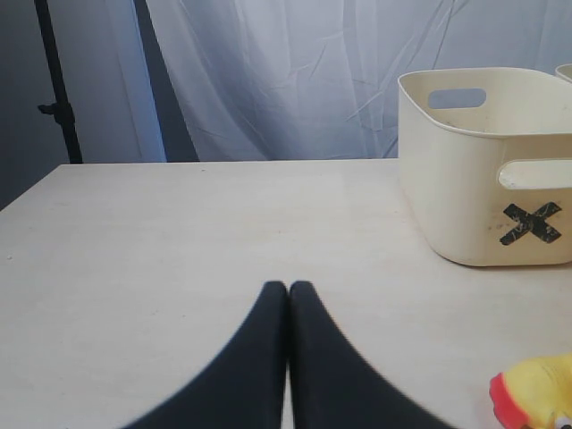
- the spot at (x=46, y=390) distance to camera: 33 centimeters
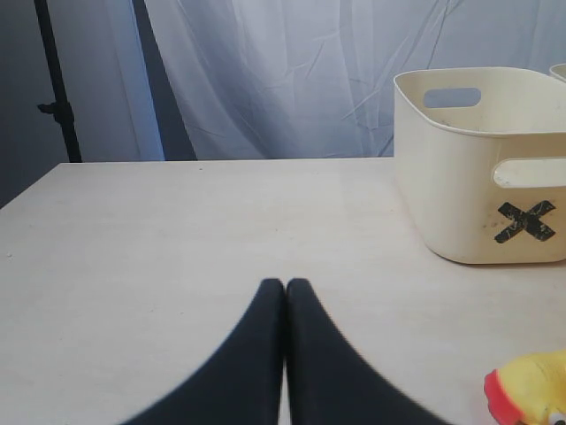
- the spot at (x=163, y=85) distance to camera: 105 centimeters
